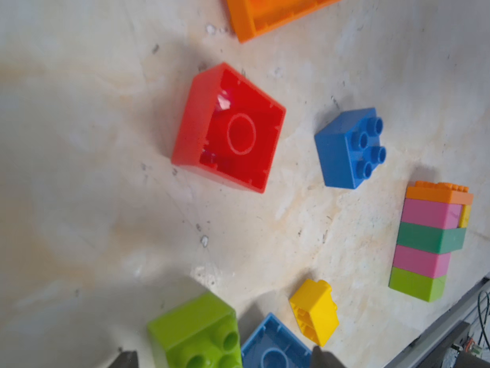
Compute the depth of the lime square plastic brick at (194, 334) in camera coordinates.
9.6 cm

Could a parallel gripper set to 5 cm close around the yellow brick at (314, 307)?
yep

depth from camera for the yellow brick at (314, 307)
14.7 cm

Work out how far the blue brick at (351, 151) is from the camera's viewpoint.
13.7 cm

